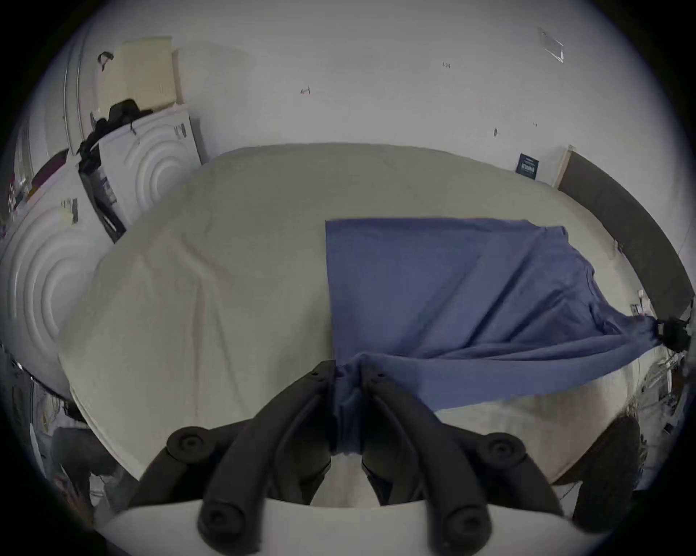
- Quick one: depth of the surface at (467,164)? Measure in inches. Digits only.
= 27.5
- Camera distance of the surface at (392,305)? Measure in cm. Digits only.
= 21.0
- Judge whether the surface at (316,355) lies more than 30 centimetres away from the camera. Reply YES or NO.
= NO
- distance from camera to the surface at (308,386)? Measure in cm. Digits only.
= 8.4
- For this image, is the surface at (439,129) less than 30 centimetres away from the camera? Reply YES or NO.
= NO
